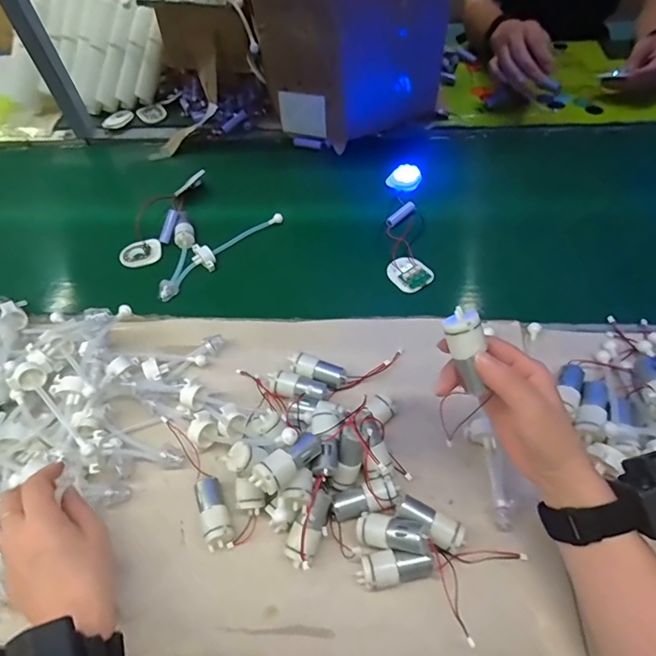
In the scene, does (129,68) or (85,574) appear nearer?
(85,574)

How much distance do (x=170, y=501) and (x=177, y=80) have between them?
2.666ft

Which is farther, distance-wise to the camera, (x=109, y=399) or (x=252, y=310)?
(x=252, y=310)

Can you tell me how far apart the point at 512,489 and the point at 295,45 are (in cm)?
65.7

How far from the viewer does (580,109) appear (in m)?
0.776

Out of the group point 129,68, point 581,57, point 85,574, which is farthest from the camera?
point 581,57

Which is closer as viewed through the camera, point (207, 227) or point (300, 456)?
point (300, 456)

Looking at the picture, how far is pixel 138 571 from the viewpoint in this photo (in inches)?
16.58

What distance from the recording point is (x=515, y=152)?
837mm

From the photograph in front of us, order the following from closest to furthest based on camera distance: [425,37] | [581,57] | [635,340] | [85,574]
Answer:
[85,574] → [635,340] → [425,37] → [581,57]

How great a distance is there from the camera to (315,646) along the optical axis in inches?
14.60

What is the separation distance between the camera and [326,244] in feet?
2.232

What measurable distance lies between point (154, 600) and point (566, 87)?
1021 millimetres

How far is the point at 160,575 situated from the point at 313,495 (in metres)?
0.159

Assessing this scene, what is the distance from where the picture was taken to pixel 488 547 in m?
0.402

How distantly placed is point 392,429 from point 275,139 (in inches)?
22.80

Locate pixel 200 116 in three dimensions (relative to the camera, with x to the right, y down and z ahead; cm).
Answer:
(-23.4, -38.8, 84.5)

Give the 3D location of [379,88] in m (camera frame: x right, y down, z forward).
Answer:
(0.082, -0.382, 0.735)

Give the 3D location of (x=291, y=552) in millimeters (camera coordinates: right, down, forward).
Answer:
(-31, 192, 394)

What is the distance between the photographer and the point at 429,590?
38.7 cm

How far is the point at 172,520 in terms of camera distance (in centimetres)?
44.2

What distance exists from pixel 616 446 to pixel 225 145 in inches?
29.51

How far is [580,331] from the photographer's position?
53.0cm
